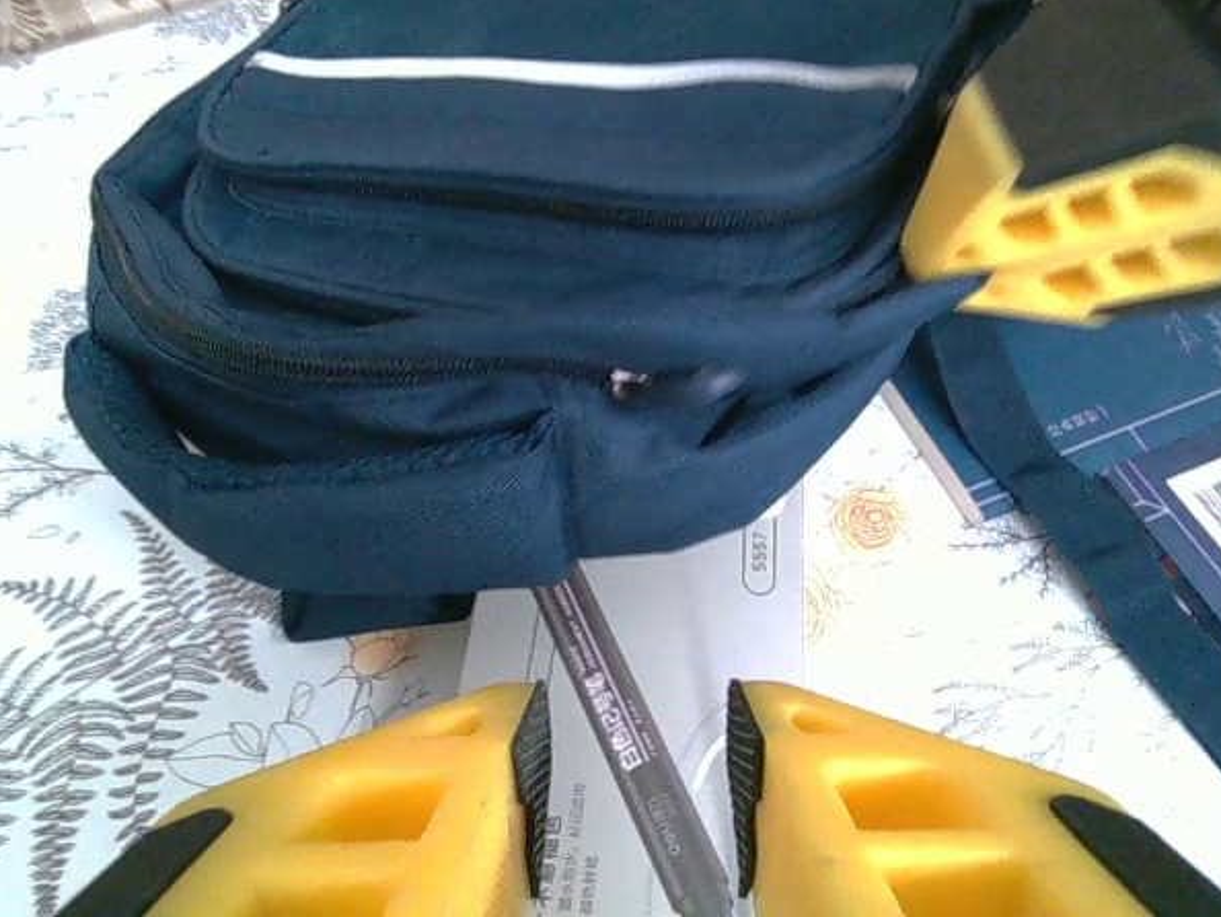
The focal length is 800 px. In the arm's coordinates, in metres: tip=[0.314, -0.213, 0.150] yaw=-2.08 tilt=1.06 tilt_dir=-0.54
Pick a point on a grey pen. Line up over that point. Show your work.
Grey pen: at (615, 712)
Where the gripper would land: (622, 856)
Offset right in the picture ≈ -0.002 m
Offset up in the picture ≈ 0.036 m
Picture right, in the arm's axes = (cos(yaw), sin(yaw)) = (cos(-2.08), sin(-2.08)) = (-0.487, -0.873)
Picture up, in the arm's axes = (-sin(yaw), cos(yaw)) = (0.873, -0.487)
Move = offset right * picture right + offset up * picture up = -0.002 * (-0.487, -0.873) + 0.036 * (0.873, -0.487) = (0.032, -0.016) m
Target = tip + move = (0.314, -0.213) + (0.032, -0.016) = (0.346, -0.229) m
Distance to move = sqrt(0.032^2 + (-0.016)^2) = 0.036 m
Already lined up (within 0.02 m)? 0.036 >= 0.02, so no
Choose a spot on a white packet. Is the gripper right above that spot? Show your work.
White packet: at (773, 549)
Where the gripper would land: (622, 856)
Offset right in the picture ≈ 0.048 m
Offset up in the picture ≈ 0.085 m
Picture right, in the arm's axes = (cos(yaw), sin(yaw)) = (cos(-2.08), sin(-2.08)) = (-0.487, -0.873)
Picture up, in the arm's axes = (-sin(yaw), cos(yaw)) = (0.873, -0.487)
Move = offset right * picture right + offset up * picture up = 0.048 * (-0.487, -0.873) + 0.085 * (0.873, -0.487) = (0.051, -0.083) m
Target = tip + move = (0.314, -0.213) + (0.051, -0.083) = (0.365, -0.296) m
Distance to move = sqrt(0.051^2 + (-0.083)^2) = 0.097 m
Lined up (within 0.02 m)? 0.097 >= 0.02, so no
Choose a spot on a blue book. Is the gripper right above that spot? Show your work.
Blue book: at (1219, 492)
Where the gripper would land: (622, 856)
Offset right in the picture ≈ 0.193 m
Offset up in the picture ≈ 0.101 m
Picture right, in the arm's axes = (cos(yaw), sin(yaw)) = (cos(-2.08), sin(-2.08)) = (-0.487, -0.873)
Picture up, in the arm's axes = (-sin(yaw), cos(yaw)) = (0.873, -0.487)
Move = offset right * picture right + offset up * picture up = 0.193 * (-0.487, -0.873) + 0.101 * (0.873, -0.487) = (-0.006, -0.218) m
Target = tip + move = (0.314, -0.213) + (-0.006, -0.218) = (0.308, -0.431) m
Distance to move = sqrt((-0.006)^2 + (-0.218)^2) = 0.218 m
Lined up (within 0.02 m)? 0.218 >= 0.02, so no
